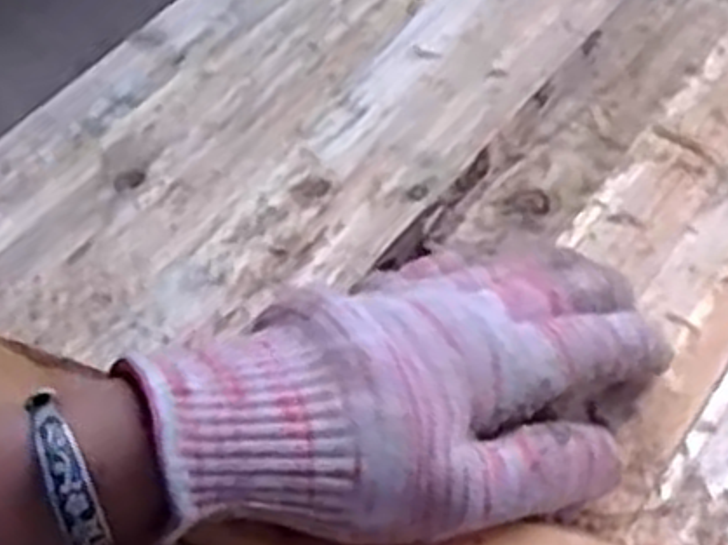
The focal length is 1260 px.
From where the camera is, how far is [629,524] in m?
0.391

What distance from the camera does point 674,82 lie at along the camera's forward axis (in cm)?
56.0

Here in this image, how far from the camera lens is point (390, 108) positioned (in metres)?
0.555

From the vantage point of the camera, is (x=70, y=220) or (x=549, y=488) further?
(x=70, y=220)

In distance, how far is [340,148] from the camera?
54.0cm

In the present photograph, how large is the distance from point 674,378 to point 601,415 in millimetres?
30

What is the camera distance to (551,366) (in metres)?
0.379

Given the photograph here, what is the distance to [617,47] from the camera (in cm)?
57.4

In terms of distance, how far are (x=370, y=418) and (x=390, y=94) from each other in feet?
0.802

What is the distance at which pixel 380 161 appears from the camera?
0.528m

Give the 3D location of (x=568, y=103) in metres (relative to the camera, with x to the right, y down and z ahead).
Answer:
(0.088, -0.072, 0.549)

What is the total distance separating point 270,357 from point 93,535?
0.071 metres

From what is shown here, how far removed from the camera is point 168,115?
57.4 cm

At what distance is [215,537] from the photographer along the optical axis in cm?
37.2

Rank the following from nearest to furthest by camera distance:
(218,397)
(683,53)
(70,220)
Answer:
(218,397) < (70,220) < (683,53)

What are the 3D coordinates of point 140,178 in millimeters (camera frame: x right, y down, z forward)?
(-94, -39, 539)

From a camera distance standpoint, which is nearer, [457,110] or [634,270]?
[634,270]

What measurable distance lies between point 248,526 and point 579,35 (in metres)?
0.304

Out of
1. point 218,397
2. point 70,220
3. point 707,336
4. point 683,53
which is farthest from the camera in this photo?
point 683,53

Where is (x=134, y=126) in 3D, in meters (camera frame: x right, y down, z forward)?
(-0.101, -0.064, 0.569)

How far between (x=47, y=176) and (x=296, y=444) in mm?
247

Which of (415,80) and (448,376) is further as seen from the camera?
(415,80)

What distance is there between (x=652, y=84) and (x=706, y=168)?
0.060 m
